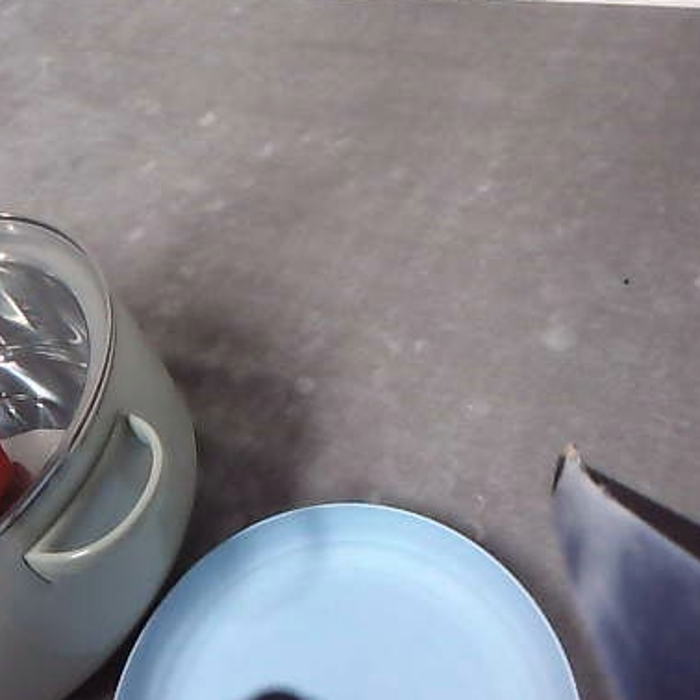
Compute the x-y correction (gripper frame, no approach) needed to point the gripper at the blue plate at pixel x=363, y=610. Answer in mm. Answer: 48 mm to the right, 203 mm down
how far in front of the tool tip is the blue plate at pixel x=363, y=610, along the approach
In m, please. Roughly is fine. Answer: 0.21 m
